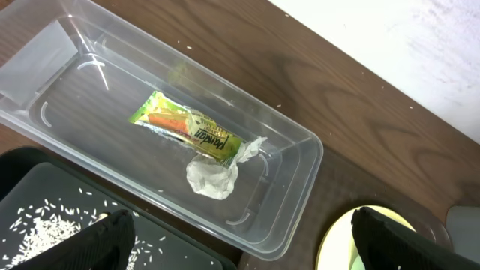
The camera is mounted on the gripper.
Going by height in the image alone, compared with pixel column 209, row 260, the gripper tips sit higher.
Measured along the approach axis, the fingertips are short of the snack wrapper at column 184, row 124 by 0.21 m.
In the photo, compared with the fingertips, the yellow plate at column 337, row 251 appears lower.
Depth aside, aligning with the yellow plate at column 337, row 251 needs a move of 0.13 m right and 0.21 m down.
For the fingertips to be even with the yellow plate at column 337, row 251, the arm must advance 0.15 m.
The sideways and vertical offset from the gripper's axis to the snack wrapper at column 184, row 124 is 0.07 m left and 0.05 m down.
